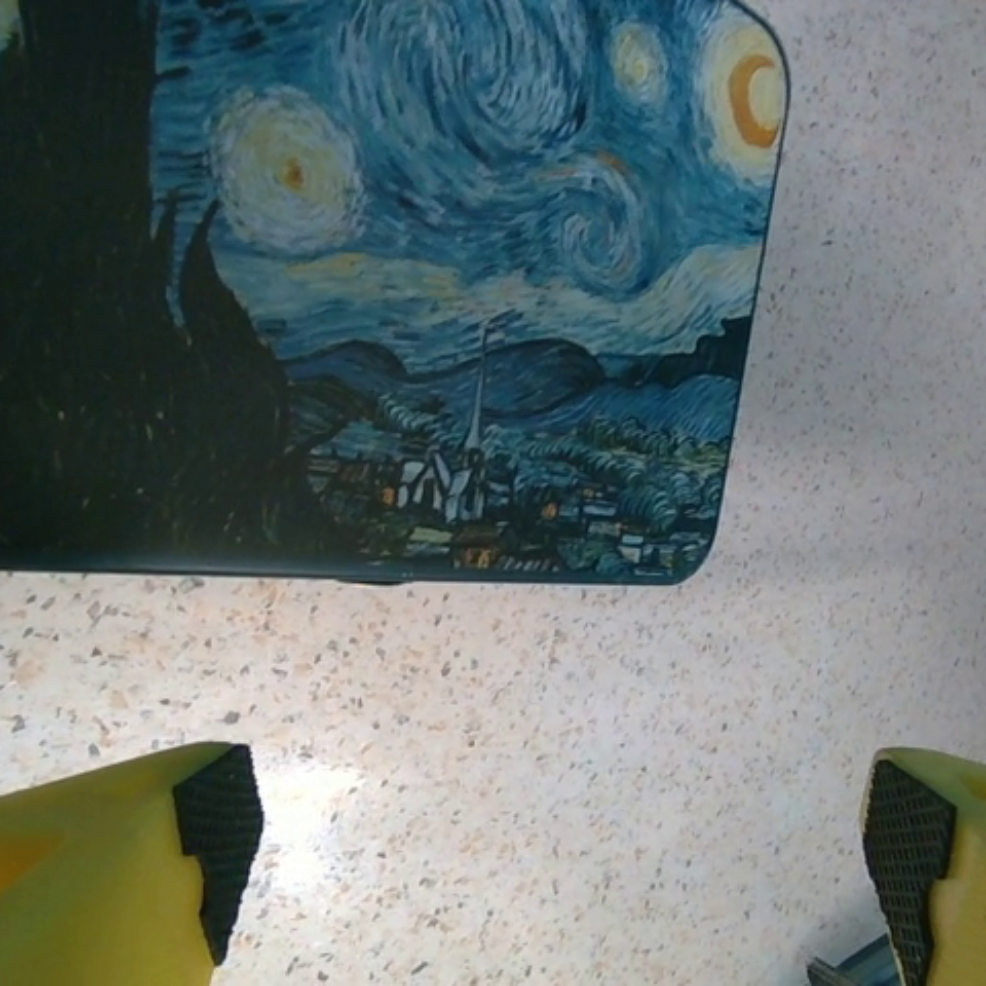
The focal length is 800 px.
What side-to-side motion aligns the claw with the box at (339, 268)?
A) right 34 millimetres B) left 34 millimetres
B) left 34 millimetres
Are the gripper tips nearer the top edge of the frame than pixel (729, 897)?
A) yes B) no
A) yes
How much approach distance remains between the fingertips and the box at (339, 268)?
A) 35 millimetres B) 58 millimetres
B) 58 millimetres
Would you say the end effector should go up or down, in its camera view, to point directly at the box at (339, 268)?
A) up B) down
A) up
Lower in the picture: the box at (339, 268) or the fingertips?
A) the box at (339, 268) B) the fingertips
B) the fingertips
